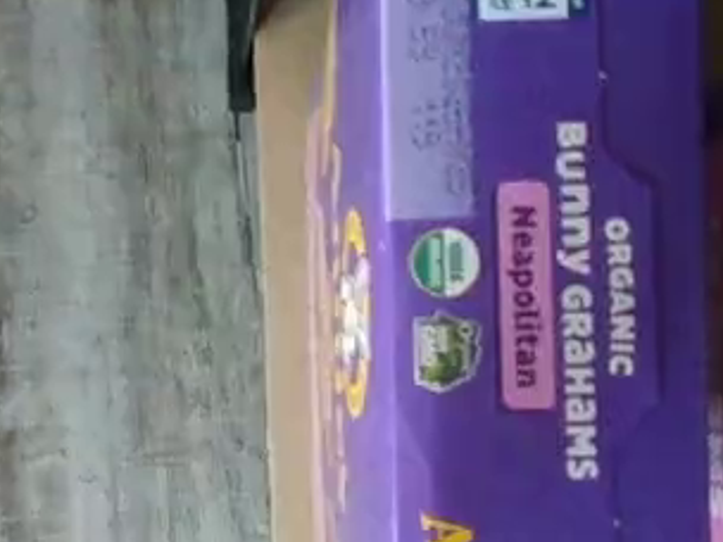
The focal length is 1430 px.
(1) Estimate how far from the lens pixel (391, 224) is. Say it as you would aloud.
Solution: Twenty centimetres.
(2) Where along the depth axis is pixel (610, 58), counting from the camera? Say it as you would aloud.
Solution: Twenty centimetres.
(3) I'd like the distance from the camera to pixel (652, 481). Say it as you would aloud.
Solution: Twenty centimetres.
(4) I'm wondering how far pixel (424, 345) is from pixel (281, 338). Say it as you would aloud.
Solution: Twenty centimetres.
(5) Which is closer: pixel (179, 333), pixel (500, 20)?
Solution: Pixel (500, 20).
(6) Please identify which of pixel (281, 338) and pixel (424, 345) is nearest the camera.
Solution: Pixel (424, 345).
